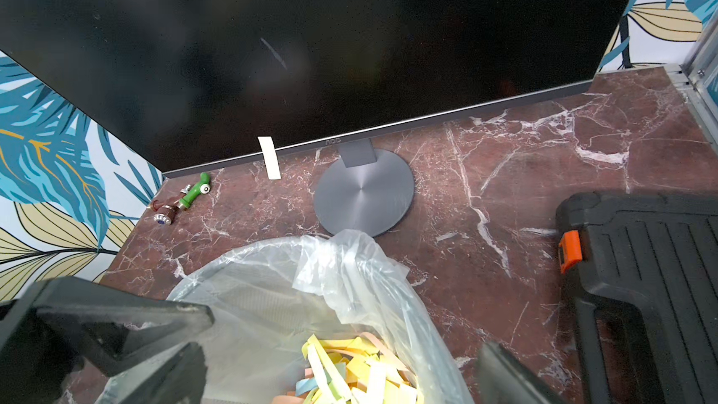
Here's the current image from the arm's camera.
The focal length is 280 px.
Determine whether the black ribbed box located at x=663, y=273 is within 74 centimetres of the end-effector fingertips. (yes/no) yes
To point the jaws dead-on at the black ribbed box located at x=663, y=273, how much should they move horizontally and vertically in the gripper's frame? right: 32.7 centimetres, down: 10.8 centimetres
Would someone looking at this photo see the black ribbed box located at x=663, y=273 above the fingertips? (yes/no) yes
